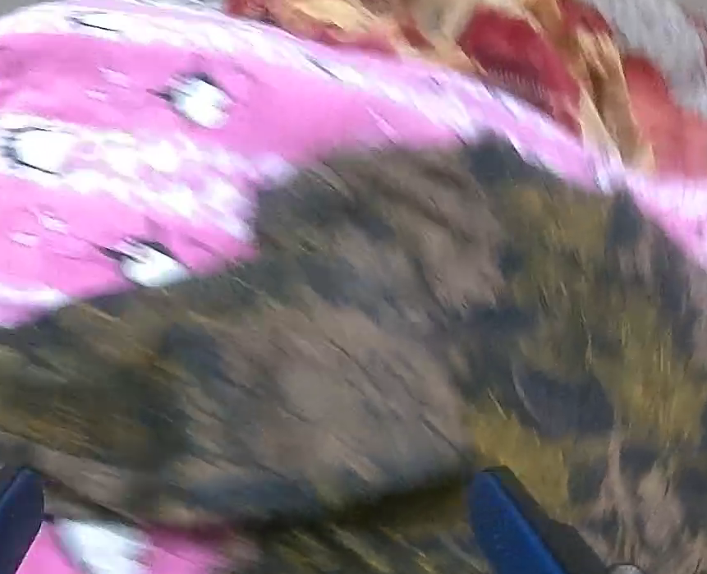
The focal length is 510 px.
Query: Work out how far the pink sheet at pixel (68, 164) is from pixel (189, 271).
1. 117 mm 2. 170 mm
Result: 1. 117 mm
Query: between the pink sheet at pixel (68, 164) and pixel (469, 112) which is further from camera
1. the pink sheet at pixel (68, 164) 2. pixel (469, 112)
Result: 2. pixel (469, 112)
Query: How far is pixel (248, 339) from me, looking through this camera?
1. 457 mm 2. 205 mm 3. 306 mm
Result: 2. 205 mm
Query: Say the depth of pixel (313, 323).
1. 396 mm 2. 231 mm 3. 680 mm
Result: 2. 231 mm
